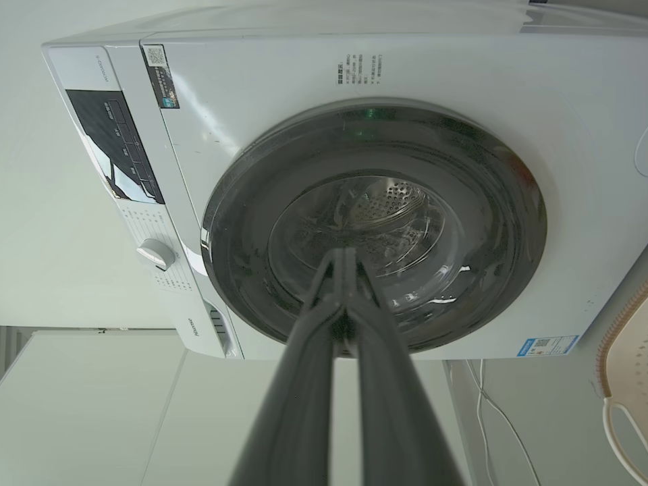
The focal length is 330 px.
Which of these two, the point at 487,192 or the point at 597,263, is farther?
the point at 597,263

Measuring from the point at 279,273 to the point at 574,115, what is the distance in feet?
1.50

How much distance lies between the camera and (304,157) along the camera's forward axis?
37.7 centimetres

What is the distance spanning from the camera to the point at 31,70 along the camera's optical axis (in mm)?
948

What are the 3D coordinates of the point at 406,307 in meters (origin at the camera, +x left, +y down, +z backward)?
(-0.151, 0.119, -0.611)

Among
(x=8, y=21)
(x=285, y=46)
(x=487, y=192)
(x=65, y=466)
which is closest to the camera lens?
(x=285, y=46)

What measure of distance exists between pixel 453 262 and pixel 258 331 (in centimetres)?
38.0

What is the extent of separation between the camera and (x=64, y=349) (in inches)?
73.58

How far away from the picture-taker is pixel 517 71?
0.34m

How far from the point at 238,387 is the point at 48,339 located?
1214mm

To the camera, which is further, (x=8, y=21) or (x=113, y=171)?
(x=8, y=21)

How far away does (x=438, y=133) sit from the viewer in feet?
1.15

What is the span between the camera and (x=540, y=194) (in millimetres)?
394

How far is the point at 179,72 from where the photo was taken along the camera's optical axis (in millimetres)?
357

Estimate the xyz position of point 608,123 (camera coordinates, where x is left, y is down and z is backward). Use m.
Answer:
(-0.341, -0.144, -0.375)

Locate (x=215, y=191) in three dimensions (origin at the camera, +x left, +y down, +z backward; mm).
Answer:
(129, -62, -403)

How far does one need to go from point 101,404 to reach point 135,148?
5.641 feet

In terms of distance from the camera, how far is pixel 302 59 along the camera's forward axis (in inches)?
13.54

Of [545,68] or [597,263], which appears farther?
[597,263]

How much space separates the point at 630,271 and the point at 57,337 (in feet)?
8.22

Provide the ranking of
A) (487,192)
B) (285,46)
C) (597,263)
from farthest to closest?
(597,263) → (487,192) → (285,46)

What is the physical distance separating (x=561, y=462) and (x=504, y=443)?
321 mm

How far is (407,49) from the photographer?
13.15 inches
